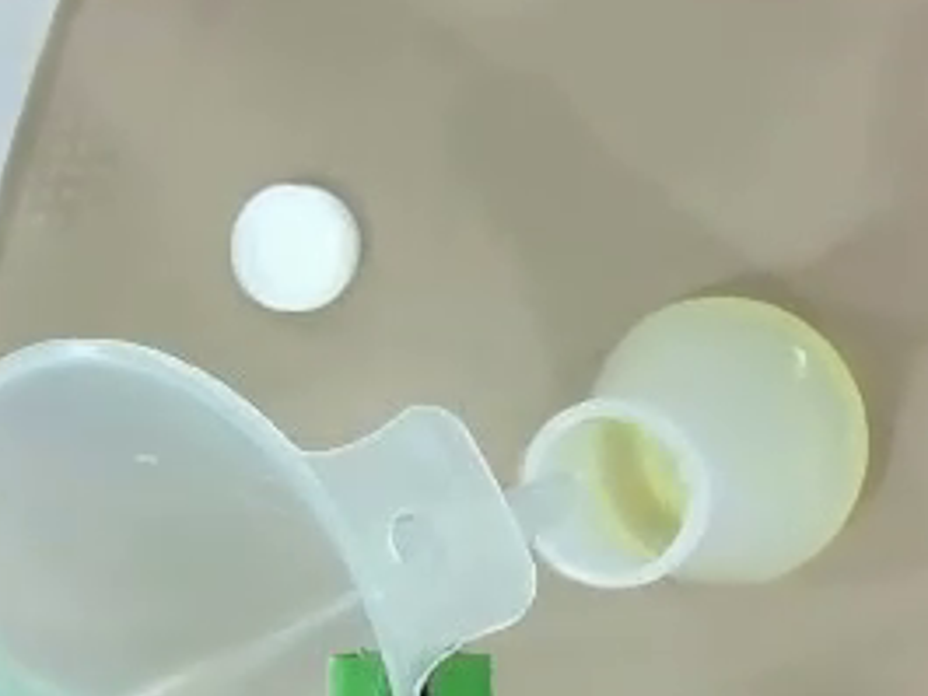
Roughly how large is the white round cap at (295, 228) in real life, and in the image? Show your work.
Actual size ≈ 5.3 cm
Opposite edges: (295, 183), (295, 309)
Apparent size = 309 - 183 = 126 px
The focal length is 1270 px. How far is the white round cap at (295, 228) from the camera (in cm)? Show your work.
Depth = focal length × actual size / apparent size = 1270 × 5.3 / 126 = 53.4 cm
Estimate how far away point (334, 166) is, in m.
0.524
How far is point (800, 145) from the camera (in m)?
0.438
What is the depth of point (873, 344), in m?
0.432
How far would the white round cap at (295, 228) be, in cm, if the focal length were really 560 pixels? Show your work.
Depth = focal length × actual size / apparent size = 560 × 5.3 / 126 = 23.6 cm
